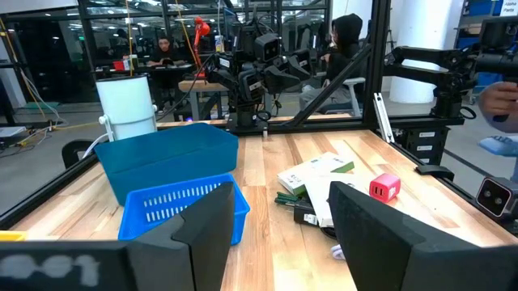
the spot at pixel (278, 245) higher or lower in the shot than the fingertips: Lower.
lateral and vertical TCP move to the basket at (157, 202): Left 0.166 m and down 0.155 m.
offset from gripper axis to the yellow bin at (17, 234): Left 0.292 m and down 0.142 m.
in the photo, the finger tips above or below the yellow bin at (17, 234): Above.
